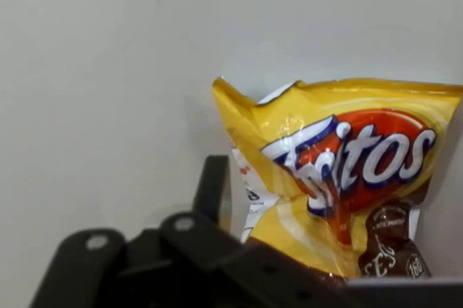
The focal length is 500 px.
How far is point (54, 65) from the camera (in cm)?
24.7
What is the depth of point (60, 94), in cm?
25.3
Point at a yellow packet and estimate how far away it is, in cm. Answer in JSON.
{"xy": [338, 141], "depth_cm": 22.6}
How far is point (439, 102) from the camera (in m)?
0.24
